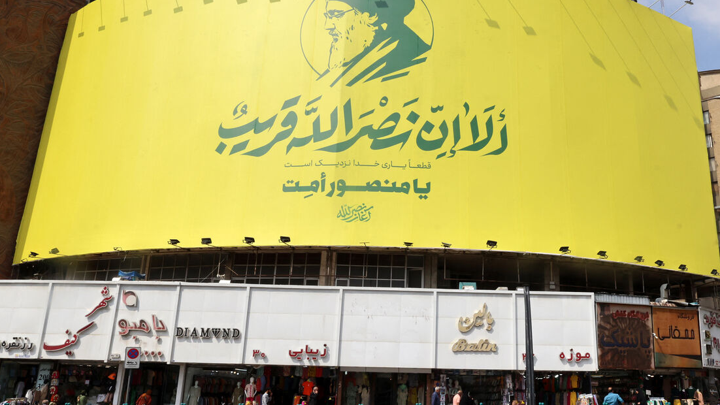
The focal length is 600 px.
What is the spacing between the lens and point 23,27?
36248 millimetres

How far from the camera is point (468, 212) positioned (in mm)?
27715

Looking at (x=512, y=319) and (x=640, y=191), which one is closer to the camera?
(x=512, y=319)

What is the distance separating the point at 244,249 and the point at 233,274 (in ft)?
5.78

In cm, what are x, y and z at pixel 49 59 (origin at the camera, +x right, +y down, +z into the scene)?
(-1899, -877, 3706)

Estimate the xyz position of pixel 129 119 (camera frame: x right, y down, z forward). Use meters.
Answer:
(-12.22, -4.42, 32.05)

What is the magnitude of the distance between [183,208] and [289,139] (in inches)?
244

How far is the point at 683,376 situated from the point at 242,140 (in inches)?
899

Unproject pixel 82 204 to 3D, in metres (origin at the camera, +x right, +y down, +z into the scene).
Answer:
(-14.38, 0.12, 31.32)

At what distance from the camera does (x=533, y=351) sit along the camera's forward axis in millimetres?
23117

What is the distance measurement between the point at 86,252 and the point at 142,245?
130 inches

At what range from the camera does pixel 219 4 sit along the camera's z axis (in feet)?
109

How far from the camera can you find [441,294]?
77.5 feet

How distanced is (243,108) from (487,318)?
1584cm

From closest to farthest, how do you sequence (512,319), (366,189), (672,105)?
1. (512,319)
2. (366,189)
3. (672,105)

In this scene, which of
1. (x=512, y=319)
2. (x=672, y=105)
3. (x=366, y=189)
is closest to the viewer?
(x=512, y=319)

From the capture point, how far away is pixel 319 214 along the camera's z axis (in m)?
27.4

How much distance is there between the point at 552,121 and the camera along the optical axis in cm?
2967

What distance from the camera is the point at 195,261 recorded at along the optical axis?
98.3 ft

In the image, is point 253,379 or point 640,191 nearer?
point 253,379

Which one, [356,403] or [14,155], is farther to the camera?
[14,155]

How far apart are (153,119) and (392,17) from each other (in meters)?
13.5

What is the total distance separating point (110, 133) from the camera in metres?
32.2
